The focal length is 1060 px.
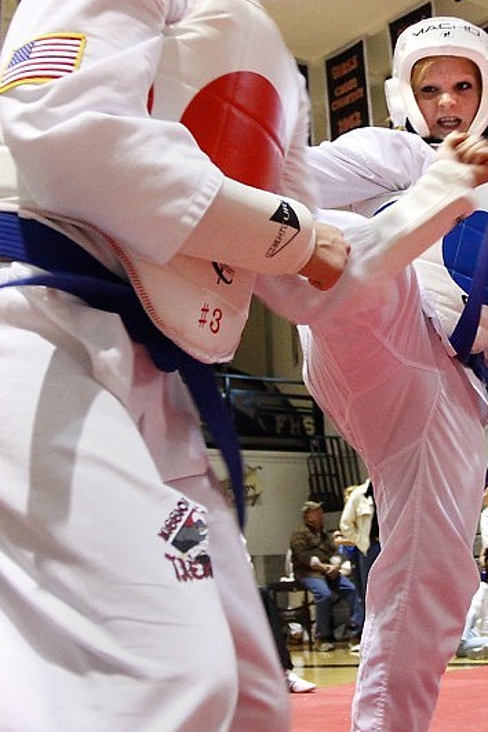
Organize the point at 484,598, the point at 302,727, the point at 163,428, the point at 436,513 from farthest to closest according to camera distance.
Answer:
the point at 484,598 → the point at 302,727 → the point at 436,513 → the point at 163,428

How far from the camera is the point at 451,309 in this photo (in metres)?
2.56

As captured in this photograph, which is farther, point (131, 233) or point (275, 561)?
point (275, 561)

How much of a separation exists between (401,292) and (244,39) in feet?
2.93

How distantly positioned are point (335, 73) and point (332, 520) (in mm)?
7323

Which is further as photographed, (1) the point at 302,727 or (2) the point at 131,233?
(1) the point at 302,727

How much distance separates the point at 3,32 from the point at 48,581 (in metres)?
8.77

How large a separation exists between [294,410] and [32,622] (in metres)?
16.0

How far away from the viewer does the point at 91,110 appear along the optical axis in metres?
1.33

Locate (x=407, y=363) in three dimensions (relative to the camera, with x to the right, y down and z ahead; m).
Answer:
(0.37, -0.01, 2.44)

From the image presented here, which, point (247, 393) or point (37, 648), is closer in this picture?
point (37, 648)

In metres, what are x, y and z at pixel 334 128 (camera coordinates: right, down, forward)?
(0.85, -2.22, 9.88)

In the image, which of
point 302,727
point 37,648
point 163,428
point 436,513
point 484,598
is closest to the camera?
point 37,648

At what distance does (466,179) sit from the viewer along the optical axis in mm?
1670

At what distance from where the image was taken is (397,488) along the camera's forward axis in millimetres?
2487

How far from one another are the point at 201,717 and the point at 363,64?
9.43 metres

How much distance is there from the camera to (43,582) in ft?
4.10

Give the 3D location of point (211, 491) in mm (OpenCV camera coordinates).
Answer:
(-47, 181, 1551)

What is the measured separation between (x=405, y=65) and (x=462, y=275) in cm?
72

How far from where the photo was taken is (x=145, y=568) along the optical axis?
1.24 meters

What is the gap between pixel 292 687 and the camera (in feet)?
21.3

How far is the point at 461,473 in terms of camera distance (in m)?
2.50

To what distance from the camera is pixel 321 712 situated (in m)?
5.21
